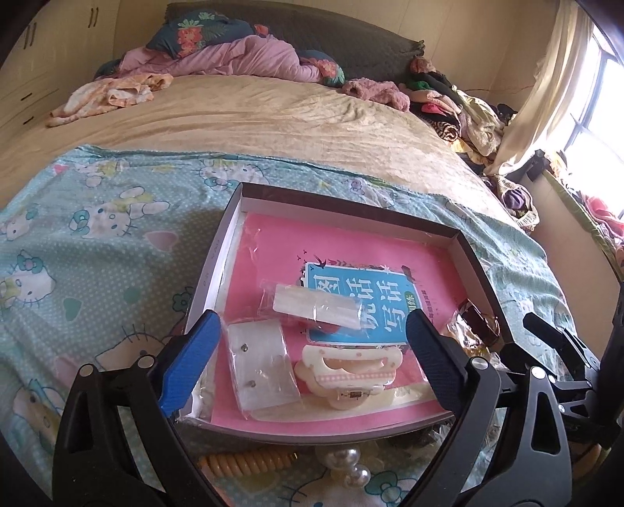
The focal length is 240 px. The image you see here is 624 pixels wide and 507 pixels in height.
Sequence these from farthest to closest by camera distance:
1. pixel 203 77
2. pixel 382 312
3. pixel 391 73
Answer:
1. pixel 391 73
2. pixel 203 77
3. pixel 382 312

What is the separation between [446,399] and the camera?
0.06m

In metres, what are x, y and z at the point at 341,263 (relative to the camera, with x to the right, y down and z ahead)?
(0.030, 0.014, 0.244)

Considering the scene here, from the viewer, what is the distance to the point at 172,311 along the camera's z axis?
16.5cm

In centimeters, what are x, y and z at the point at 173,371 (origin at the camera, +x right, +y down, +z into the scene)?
(-4.6, 4.1, 6.3)

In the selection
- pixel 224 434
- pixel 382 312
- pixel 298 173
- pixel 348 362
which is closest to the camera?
pixel 224 434

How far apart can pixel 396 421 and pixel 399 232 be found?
21.9 centimetres

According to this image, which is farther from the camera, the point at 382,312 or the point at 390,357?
the point at 382,312

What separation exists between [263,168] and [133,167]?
0.20 m

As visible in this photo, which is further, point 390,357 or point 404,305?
point 404,305

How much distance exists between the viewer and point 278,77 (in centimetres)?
105.0

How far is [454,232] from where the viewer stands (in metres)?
0.30

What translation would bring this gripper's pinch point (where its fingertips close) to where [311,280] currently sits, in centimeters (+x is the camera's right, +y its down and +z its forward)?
(0.0, -0.6, 8.9)

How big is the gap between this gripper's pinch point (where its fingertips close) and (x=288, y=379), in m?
0.06

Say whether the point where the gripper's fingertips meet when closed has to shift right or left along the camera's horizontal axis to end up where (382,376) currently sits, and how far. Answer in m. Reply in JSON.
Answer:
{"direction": "right", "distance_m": 0.048}

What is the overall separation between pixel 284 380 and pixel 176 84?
1109mm

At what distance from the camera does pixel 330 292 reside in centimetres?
21.3

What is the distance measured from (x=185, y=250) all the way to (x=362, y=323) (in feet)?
0.57

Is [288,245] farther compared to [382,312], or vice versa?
[288,245]

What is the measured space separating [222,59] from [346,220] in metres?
1.26

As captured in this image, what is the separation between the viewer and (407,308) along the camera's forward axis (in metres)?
0.22

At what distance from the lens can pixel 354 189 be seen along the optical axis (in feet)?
1.17

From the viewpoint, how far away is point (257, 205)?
0.839 ft

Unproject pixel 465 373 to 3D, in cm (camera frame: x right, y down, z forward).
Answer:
(5.1, 4.2, 6.0)

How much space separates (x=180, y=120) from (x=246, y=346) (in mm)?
512

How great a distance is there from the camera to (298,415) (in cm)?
13.3

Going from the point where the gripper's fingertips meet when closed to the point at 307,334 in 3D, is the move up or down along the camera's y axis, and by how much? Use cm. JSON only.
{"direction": "down", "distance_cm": 3.2}
